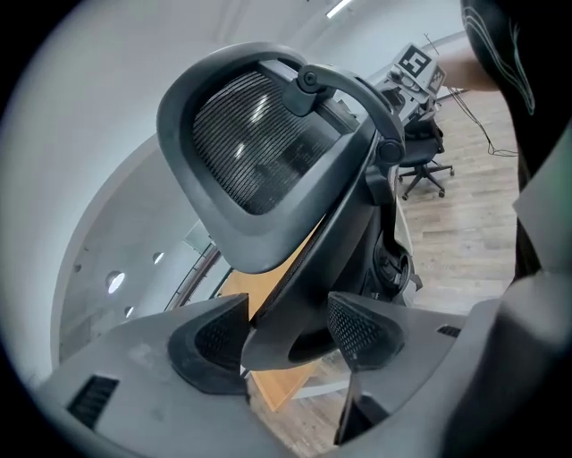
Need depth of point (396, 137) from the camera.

0.213 m.

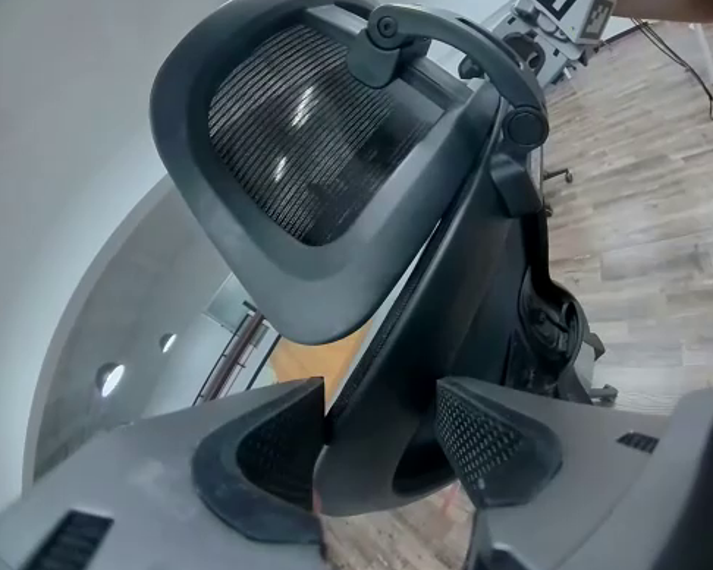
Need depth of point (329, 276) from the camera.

0.150 m.

